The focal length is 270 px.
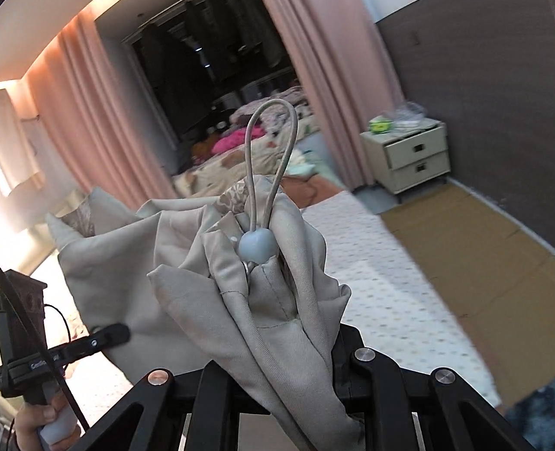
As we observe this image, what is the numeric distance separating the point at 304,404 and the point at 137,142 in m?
1.928

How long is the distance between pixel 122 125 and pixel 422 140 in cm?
190.9

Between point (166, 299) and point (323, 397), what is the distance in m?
0.054

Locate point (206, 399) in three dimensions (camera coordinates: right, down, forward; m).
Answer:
(-0.020, 0.046, 0.061)

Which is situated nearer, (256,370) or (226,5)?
(256,370)

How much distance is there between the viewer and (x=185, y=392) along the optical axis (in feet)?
0.220

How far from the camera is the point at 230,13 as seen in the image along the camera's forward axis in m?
1.682

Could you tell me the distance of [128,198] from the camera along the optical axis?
1780 millimetres

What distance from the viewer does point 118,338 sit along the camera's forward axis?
6.43 inches

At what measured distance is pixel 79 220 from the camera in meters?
0.170

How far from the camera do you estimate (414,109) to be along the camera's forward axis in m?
1.488

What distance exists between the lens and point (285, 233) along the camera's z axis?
94 millimetres

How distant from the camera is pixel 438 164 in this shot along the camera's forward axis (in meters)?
1.441

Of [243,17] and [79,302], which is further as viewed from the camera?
[243,17]

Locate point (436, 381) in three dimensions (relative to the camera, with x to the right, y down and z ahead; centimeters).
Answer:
(4.5, 4.5, 5.9)

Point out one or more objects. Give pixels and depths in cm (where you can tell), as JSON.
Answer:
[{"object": "pale two-drawer nightstand", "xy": [412, 156], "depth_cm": 140.8}, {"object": "floor", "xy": [498, 255]}, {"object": "grey-brown panelled wall", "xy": [498, 95]}, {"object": "dark window", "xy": [217, 51]}]

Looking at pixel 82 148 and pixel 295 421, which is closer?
pixel 295 421

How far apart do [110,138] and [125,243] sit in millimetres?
1911
